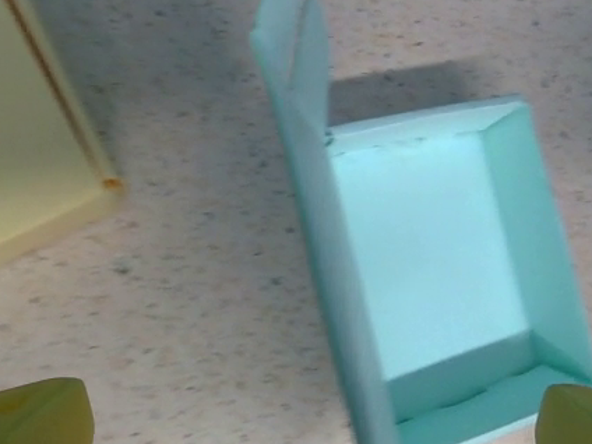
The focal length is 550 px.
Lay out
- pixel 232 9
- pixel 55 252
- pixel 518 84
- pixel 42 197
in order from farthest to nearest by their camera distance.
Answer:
pixel 518 84 → pixel 232 9 → pixel 55 252 → pixel 42 197

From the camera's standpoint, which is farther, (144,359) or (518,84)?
(518,84)

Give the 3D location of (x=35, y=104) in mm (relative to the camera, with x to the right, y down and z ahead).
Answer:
(-101, -46, 211)

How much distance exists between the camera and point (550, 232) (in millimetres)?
266

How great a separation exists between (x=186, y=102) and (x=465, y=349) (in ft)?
0.631

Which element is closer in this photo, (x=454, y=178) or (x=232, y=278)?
(x=232, y=278)

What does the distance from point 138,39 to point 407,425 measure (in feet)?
0.753

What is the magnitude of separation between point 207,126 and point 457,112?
120mm

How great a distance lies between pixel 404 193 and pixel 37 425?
0.762 ft

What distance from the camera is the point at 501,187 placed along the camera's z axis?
0.291 m

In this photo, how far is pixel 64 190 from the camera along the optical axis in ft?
0.690

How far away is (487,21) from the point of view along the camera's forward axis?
0.306m

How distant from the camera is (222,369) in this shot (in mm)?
260

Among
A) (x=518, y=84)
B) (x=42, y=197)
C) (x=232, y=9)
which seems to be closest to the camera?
(x=42, y=197)

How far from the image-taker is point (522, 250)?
286 millimetres

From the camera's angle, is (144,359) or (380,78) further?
(380,78)

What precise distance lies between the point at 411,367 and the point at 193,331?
11.2 centimetres

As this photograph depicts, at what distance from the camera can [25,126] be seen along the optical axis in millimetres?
209

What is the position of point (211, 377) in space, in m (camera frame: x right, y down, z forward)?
(-0.040, 0.073, 0.259)

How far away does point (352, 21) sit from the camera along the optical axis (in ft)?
0.945

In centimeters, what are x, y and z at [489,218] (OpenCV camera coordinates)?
(10.6, -0.2, 29.6)

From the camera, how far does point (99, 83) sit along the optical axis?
0.257 m

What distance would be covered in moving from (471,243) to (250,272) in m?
0.121
